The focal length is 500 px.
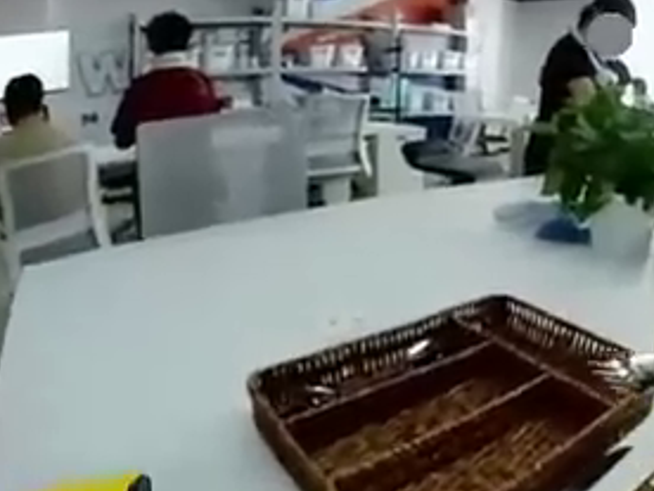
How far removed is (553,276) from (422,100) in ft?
17.71

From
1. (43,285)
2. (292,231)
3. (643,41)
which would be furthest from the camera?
(643,41)

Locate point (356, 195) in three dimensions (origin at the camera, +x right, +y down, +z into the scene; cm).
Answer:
(21.3, -36.0, 363.3)

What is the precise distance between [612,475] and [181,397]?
446mm

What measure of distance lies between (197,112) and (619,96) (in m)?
1.82

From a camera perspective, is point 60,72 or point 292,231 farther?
point 60,72

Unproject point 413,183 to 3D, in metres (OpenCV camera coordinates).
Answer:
(0.595, -0.428, 3.419)

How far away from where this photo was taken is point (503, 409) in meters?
0.42

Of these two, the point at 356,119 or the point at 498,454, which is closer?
the point at 498,454

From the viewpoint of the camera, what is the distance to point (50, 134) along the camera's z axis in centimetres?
202.5

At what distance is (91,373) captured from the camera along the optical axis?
1.881 feet

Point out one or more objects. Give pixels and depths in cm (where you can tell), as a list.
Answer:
- brown wicker tray [444,425]
- white table [171,413]: 49.9 cm
- potted plant [617,157]: 76.3 cm

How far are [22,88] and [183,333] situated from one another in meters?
2.07

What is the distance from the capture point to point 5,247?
1895 millimetres

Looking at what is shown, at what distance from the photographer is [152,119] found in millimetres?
2125

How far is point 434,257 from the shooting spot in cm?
90.3

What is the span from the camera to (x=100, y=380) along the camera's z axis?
557mm

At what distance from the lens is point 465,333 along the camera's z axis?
55.1cm
